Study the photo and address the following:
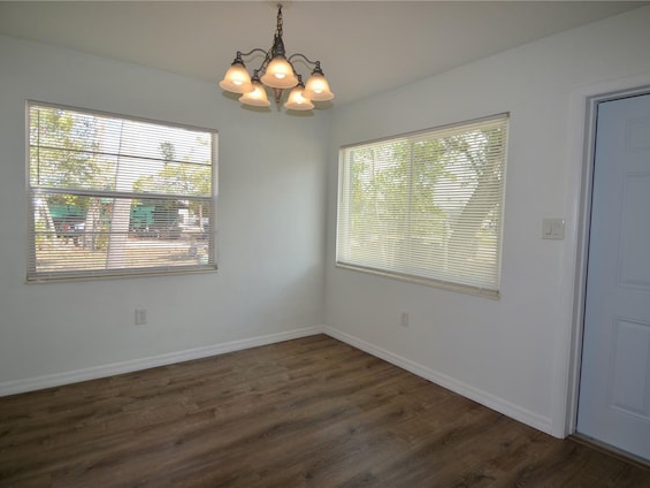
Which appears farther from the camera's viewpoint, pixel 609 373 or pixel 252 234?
pixel 252 234

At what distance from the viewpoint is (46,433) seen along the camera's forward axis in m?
2.30

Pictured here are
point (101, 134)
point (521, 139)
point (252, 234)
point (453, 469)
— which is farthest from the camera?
point (252, 234)

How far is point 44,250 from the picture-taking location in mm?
2820

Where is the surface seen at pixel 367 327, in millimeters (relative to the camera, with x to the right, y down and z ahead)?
(436, 850, 3759)

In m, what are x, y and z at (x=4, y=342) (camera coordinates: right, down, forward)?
(-2.31, 0.71, 2.71)

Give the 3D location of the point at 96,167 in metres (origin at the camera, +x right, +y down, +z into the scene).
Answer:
(-1.81, -0.60, 2.96)

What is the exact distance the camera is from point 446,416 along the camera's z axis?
8.39 feet

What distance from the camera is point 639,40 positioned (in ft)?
6.48

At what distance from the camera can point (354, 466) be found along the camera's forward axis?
6.70ft

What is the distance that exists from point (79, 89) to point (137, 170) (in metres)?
0.70

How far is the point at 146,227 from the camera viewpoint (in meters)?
3.22

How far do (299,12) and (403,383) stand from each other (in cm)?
277

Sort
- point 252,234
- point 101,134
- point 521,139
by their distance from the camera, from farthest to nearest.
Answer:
point 252,234, point 101,134, point 521,139

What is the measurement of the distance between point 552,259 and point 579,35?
1366 millimetres

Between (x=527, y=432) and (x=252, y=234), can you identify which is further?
(x=252, y=234)

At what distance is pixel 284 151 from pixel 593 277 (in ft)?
9.51

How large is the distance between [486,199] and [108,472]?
2.91 meters

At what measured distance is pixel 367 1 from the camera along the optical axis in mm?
2033

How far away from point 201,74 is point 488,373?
3337mm

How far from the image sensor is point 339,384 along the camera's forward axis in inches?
119

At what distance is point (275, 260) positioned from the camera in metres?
3.93
